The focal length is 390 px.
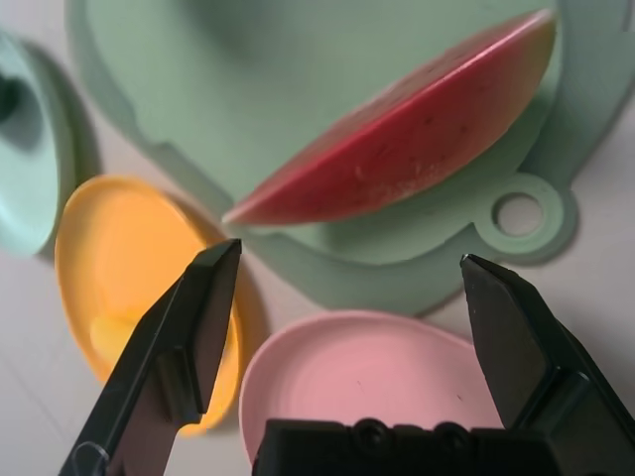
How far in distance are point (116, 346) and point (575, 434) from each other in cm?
31.8

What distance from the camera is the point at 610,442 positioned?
7.0 cm

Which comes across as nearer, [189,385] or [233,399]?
[189,385]

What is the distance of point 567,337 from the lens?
85 mm

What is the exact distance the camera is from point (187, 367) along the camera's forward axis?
0.08 meters

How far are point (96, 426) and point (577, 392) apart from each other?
0.09 meters

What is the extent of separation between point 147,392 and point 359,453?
0.04 meters

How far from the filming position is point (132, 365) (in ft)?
0.25

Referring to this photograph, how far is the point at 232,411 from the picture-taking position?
11.43 inches

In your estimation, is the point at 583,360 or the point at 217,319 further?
the point at 217,319

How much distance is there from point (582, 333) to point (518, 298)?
9.3 cm

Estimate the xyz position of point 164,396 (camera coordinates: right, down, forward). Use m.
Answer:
(-0.033, 0.033, 0.083)

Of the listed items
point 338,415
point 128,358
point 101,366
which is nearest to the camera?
point 128,358

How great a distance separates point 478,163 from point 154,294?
24.8 centimetres

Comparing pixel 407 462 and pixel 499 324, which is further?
pixel 499 324

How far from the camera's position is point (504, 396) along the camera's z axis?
0.318 ft

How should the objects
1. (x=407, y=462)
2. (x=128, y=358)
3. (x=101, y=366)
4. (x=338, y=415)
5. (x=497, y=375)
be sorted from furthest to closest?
1. (x=101, y=366)
2. (x=338, y=415)
3. (x=497, y=375)
4. (x=128, y=358)
5. (x=407, y=462)

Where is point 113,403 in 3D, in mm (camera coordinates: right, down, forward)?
(-36, 29, 70)

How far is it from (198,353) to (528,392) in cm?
7.4

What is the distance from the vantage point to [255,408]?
245mm

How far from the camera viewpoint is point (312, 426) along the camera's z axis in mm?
61

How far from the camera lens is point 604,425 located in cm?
7.1

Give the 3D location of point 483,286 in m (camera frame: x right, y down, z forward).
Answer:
(0.048, 0.013, 0.112)
